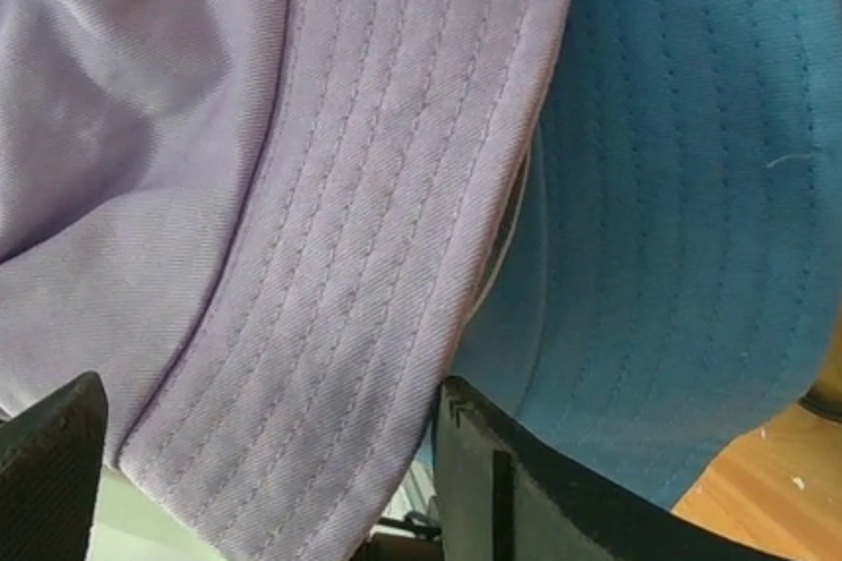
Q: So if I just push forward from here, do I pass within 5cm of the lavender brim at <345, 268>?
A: yes
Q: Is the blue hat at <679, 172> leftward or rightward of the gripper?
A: right
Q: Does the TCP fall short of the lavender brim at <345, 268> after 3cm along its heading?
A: no
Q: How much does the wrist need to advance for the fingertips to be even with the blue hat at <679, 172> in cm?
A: 2.9cm
